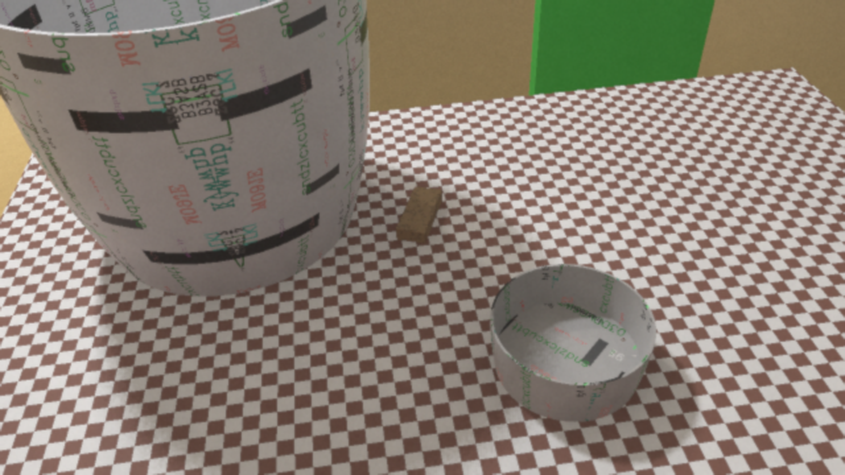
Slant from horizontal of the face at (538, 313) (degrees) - 2°
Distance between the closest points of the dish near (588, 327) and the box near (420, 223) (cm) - 10.4 cm
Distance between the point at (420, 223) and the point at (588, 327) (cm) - 15.9 cm
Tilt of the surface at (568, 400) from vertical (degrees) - 5°
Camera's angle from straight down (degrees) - 49°
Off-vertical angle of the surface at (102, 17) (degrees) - 3°
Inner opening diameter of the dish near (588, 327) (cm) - 9.9 cm
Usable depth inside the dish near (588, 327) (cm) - 3.3 cm
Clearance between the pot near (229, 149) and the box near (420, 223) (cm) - 3.9 cm
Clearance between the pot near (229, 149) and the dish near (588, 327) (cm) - 14.0 cm
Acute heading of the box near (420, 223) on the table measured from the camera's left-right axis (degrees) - 75°
